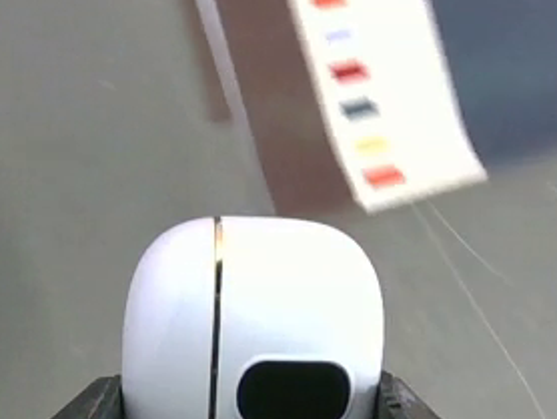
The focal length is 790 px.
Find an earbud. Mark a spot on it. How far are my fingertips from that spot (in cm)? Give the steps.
Where the fingertips would meet: at (249, 398), depth ≈ 14.9 cm
Earbud: at (255, 321), depth ≈ 12.4 cm
Ahead = object depth − fingertip depth = 12.4 − 14.9 = -2.5 cm
Right of the fingertips ≈ 0.1 cm
Down from the fingertips ≈ -1.5 cm
Straight-line distance = √(ahead² + right² + down²) = √((-2.5)² + 0.1² + (-1.5)²) = 2.9 cm
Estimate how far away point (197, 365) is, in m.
0.13
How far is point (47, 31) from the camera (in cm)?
26.9
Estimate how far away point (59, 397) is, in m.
0.27
